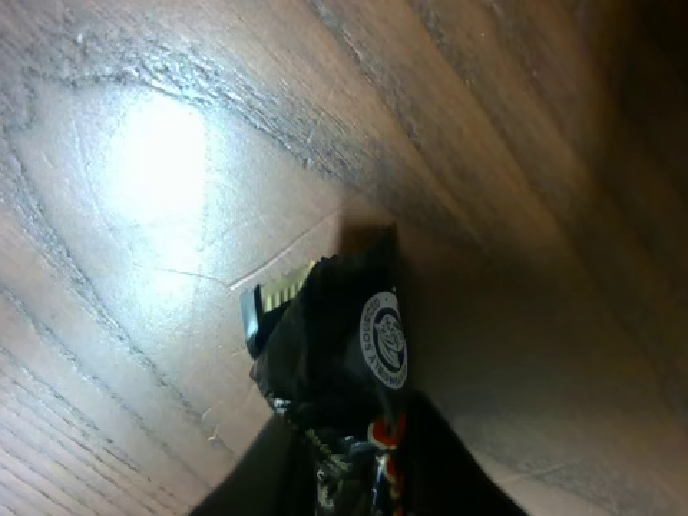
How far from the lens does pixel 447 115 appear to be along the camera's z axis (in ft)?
0.251

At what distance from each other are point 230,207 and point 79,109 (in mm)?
31

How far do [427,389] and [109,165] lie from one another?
0.077 m

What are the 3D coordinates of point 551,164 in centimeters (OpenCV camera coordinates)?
(3.5, -1.6, 7.8)

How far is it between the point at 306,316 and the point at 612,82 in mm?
61

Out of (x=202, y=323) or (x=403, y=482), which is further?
(x=202, y=323)

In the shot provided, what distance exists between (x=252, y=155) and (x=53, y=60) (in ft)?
0.120

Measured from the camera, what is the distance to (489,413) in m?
0.100

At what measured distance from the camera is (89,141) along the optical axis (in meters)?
0.084

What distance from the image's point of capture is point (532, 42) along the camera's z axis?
0.071 m

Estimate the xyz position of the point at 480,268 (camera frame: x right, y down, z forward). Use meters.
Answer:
(0.026, 0.002, 0.087)

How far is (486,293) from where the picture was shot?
0.089m

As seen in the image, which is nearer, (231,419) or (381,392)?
(381,392)

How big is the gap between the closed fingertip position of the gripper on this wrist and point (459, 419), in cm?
2.4

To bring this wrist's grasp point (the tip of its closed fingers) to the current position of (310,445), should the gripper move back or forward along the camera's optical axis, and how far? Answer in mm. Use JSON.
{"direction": "back", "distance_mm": 22}

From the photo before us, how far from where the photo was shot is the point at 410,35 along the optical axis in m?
0.072

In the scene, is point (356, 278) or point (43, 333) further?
point (43, 333)

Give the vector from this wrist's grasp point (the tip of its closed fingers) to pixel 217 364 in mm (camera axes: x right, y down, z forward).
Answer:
(-30, -11, 6)

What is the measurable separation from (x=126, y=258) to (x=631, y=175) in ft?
0.309

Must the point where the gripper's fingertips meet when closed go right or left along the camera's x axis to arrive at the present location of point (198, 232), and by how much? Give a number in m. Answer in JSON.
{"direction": "left", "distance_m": 0.030}

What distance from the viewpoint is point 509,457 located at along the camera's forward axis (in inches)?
4.10

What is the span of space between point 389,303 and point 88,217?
2.35 inches

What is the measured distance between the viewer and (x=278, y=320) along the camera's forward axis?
0.256 feet

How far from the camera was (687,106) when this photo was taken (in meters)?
0.073

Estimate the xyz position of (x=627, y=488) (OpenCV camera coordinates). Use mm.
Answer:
(65, 53, 105)
